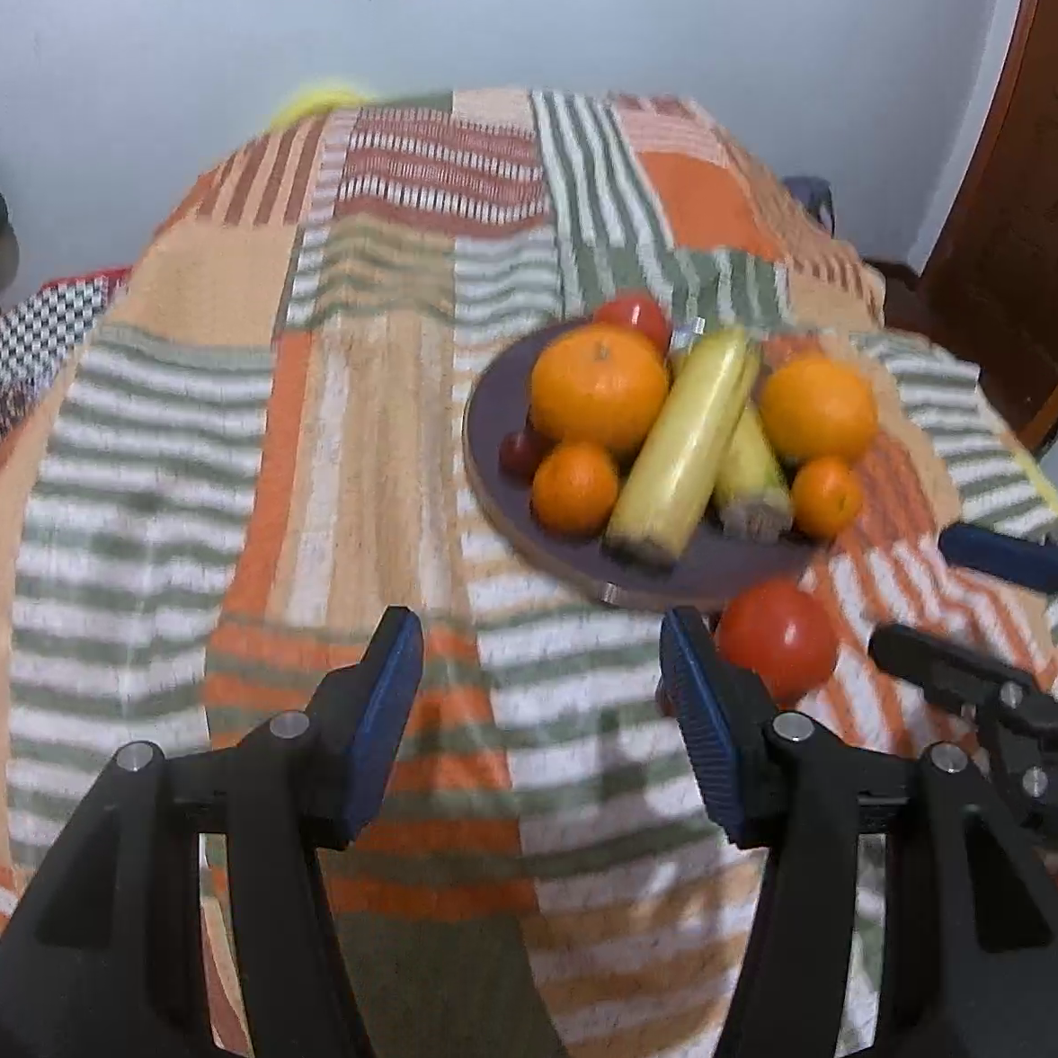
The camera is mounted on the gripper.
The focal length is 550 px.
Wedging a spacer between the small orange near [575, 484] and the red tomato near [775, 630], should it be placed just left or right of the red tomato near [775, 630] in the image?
left
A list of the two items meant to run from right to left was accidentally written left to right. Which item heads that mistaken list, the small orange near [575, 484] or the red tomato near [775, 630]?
the small orange
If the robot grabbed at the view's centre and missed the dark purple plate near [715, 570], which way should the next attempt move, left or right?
right
